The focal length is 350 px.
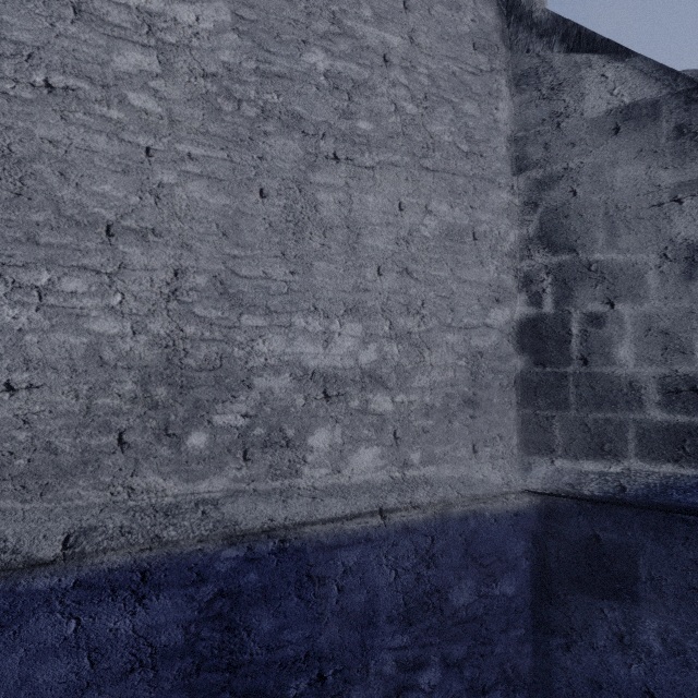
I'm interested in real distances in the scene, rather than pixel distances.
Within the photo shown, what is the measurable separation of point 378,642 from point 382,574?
0.40m

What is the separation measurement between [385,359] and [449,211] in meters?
1.27

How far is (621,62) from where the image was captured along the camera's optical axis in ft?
8.60

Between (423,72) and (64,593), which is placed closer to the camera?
(64,593)

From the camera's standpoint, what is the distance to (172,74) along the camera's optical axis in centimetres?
210

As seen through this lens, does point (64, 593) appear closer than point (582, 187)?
Yes

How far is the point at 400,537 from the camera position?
215 cm

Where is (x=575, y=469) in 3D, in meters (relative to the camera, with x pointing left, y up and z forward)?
(-1.63, -0.87, 2.52)

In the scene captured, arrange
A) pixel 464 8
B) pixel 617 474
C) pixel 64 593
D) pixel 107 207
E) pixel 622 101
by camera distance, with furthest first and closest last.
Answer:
pixel 464 8
pixel 622 101
pixel 617 474
pixel 107 207
pixel 64 593

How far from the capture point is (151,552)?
5.64 feet

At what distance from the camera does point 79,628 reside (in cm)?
161

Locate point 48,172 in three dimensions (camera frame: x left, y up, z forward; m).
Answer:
(1.59, 0.93, 1.85)

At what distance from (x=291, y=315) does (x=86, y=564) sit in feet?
5.25

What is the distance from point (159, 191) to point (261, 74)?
3.45 feet

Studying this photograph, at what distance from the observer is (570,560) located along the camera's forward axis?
243 cm

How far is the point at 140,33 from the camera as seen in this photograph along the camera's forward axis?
2.05m

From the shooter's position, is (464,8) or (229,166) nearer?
(229,166)

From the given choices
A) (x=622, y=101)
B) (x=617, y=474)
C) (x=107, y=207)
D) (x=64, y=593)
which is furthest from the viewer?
(x=622, y=101)

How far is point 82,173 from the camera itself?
1.90 m

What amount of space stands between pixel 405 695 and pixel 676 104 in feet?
14.3

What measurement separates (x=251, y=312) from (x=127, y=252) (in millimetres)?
737

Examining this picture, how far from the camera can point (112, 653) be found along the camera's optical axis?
5.39 feet

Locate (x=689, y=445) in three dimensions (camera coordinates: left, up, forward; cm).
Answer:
(-225, -64, 231)
